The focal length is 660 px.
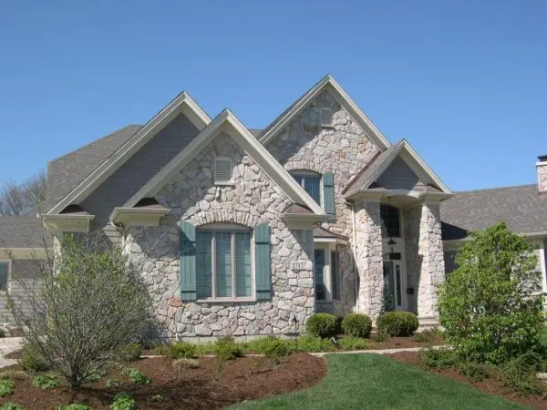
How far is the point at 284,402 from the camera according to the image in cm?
1050

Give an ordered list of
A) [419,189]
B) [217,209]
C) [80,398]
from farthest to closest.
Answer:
1. [419,189]
2. [217,209]
3. [80,398]

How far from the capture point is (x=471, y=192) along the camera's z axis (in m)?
30.1

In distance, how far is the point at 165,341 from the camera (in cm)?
1583

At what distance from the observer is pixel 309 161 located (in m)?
23.4

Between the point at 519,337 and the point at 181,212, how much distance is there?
8.24m

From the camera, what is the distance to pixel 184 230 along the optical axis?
1630cm

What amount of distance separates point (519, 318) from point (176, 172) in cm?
859

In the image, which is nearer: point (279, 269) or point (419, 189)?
point (279, 269)

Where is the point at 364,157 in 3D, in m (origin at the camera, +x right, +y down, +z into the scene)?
(3.31, -1.74, 24.11)

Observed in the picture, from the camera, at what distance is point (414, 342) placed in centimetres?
1684

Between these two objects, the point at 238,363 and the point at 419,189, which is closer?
the point at 238,363

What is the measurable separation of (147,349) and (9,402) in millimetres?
5748

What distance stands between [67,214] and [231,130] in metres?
4.99

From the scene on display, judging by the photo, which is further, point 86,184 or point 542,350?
point 86,184

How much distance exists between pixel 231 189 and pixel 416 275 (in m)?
9.94

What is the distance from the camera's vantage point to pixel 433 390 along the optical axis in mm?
11289

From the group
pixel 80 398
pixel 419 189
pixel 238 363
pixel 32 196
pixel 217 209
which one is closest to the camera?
pixel 80 398

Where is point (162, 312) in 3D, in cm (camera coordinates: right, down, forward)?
(-268, 259, 1599)

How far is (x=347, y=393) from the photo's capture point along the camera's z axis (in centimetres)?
1098

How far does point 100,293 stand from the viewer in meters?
10.2

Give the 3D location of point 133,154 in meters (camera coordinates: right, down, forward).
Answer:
(-4.08, -1.47, 19.27)

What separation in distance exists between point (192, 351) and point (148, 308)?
2308 millimetres
